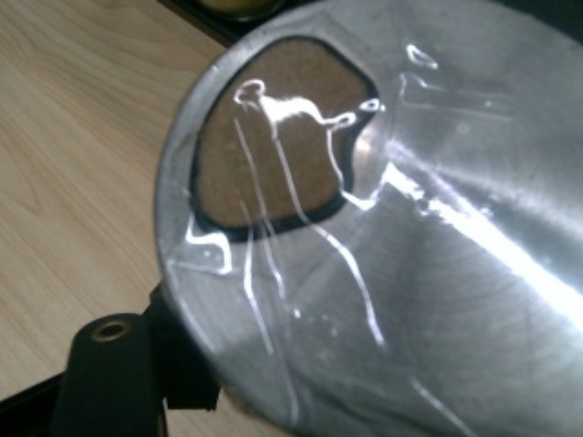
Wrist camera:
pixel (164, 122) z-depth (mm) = 234
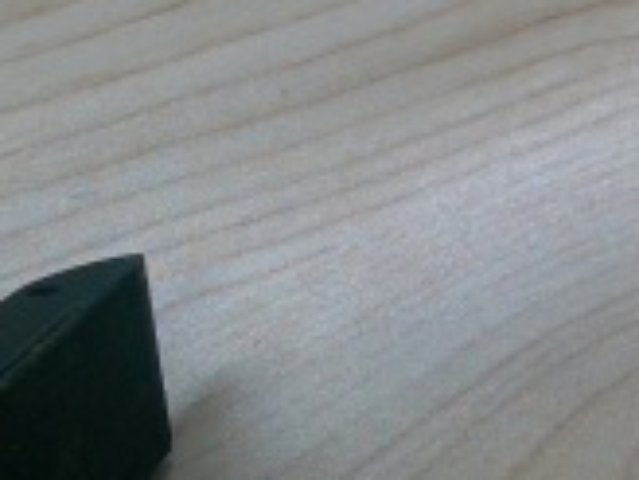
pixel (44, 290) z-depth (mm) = 89
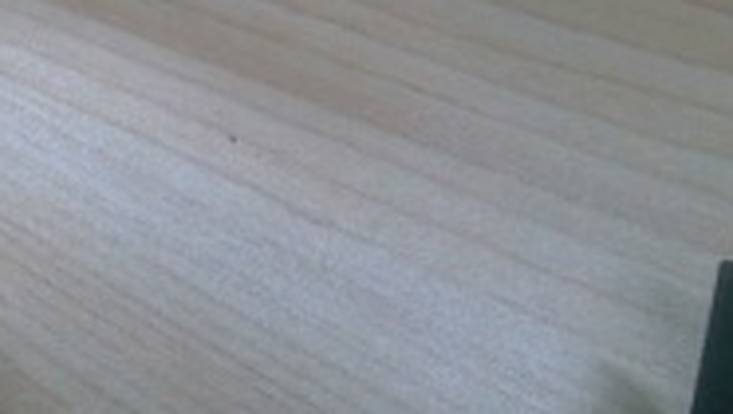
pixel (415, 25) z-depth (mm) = 110
